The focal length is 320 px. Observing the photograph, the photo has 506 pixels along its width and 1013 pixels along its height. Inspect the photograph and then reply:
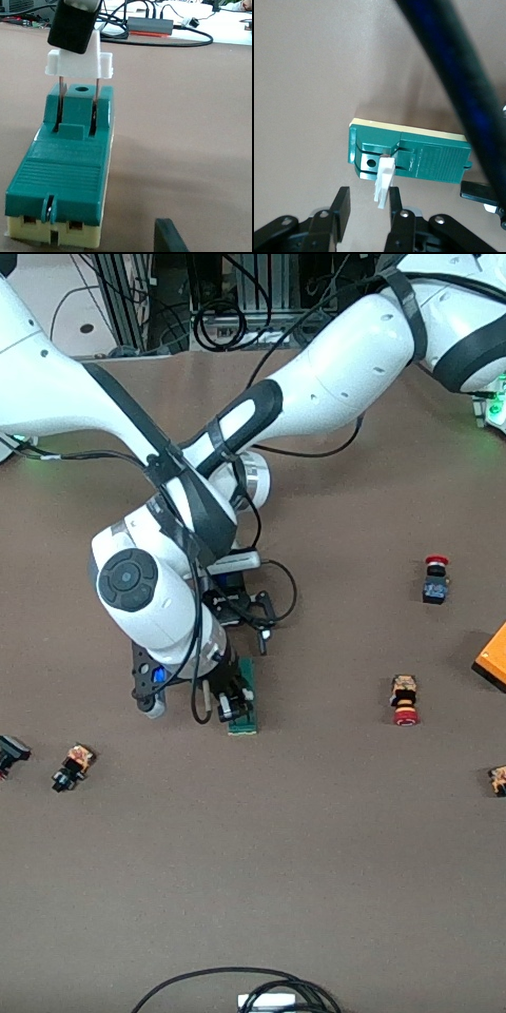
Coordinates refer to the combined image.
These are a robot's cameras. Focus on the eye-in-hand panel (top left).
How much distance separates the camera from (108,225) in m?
0.171

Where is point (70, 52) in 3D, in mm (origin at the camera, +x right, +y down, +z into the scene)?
(-32, -42, 180)

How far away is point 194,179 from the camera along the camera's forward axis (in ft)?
0.711

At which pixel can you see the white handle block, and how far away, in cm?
[79,63], 18.3 cm

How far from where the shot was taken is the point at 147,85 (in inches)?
14.85

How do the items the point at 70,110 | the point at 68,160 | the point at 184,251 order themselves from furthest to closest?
the point at 70,110
the point at 68,160
the point at 184,251

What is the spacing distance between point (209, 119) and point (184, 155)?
75mm

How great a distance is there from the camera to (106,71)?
7.59 inches

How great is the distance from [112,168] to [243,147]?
0.358 ft

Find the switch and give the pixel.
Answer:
[66, 164]

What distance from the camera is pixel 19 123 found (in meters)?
0.263

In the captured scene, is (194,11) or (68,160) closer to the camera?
(68,160)

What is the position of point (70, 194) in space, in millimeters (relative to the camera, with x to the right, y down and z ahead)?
(-25, 31, 146)

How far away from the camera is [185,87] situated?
0.381 m

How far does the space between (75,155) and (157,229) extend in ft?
0.189

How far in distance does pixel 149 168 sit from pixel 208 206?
0.047 m

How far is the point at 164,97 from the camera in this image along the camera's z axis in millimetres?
345

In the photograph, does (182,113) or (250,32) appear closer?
(182,113)

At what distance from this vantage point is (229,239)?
172 mm
